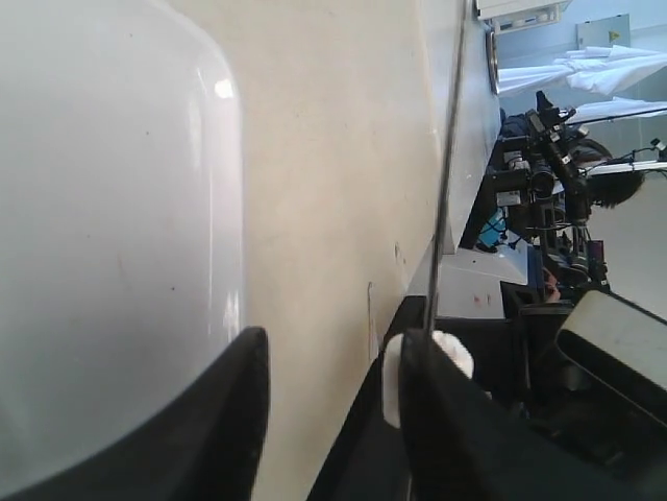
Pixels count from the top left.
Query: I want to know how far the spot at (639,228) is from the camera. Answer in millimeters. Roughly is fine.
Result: 3810 millimetres
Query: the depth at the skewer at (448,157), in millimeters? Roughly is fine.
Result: 881 millimetres
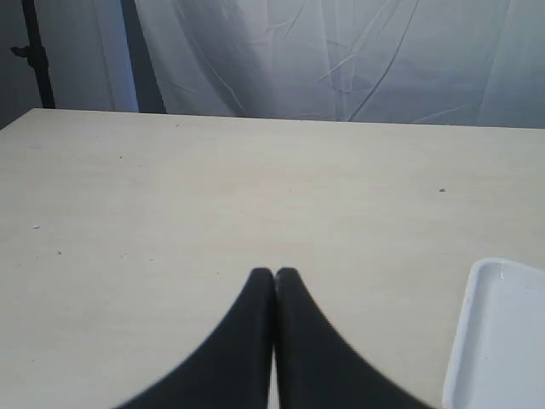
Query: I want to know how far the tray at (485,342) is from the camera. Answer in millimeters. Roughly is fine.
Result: 314 millimetres
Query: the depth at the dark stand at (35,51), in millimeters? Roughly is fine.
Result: 687 millimetres
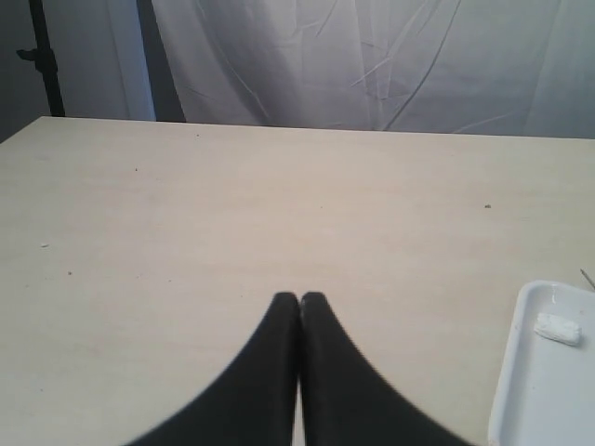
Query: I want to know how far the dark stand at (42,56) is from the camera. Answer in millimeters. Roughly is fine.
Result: 686 millimetres
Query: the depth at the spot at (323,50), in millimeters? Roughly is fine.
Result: 709 millimetres
